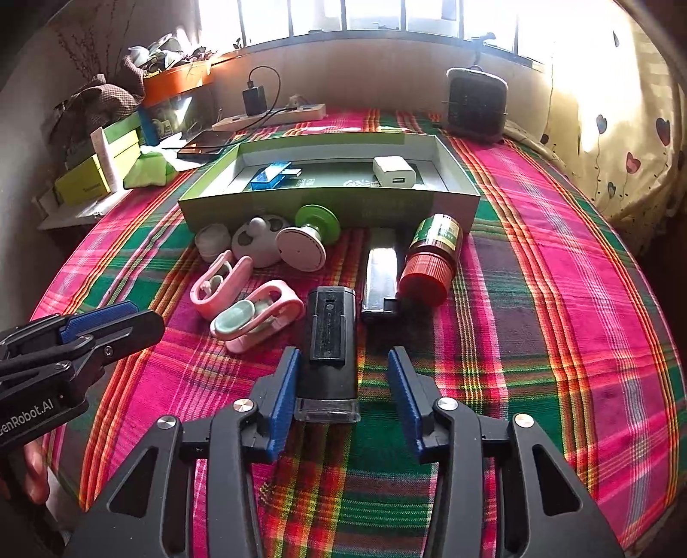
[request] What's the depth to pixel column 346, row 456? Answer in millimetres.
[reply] 97 millimetres.
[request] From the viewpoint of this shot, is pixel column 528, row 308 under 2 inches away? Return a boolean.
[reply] False
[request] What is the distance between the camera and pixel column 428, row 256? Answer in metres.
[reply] 0.135 metres.
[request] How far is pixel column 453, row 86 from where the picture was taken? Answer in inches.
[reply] 12.4 inches.
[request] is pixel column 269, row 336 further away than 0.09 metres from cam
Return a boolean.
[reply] True
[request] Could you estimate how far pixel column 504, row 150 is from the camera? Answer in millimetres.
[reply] 350 millimetres.
